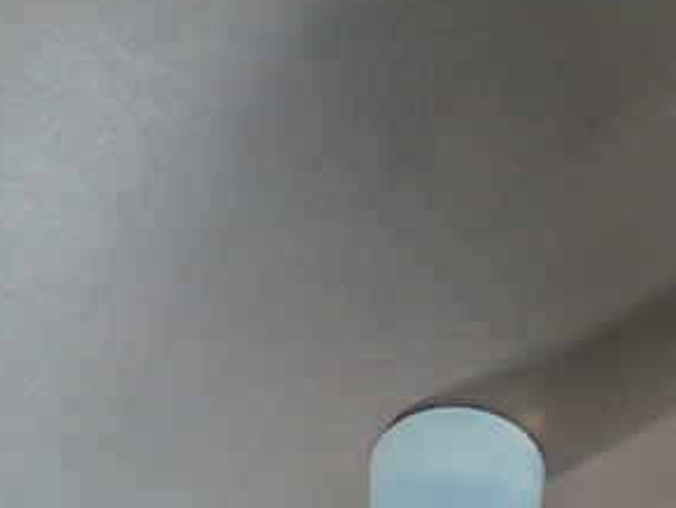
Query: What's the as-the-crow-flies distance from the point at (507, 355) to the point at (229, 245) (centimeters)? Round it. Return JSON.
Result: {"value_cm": 11}
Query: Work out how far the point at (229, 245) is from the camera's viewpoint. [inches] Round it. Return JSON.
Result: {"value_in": 13}
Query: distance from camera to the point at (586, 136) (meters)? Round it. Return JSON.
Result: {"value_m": 0.27}
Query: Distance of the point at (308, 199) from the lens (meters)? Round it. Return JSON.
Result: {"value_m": 0.30}
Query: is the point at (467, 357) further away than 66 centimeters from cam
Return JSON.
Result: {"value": false}
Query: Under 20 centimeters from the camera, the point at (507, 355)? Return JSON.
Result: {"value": false}
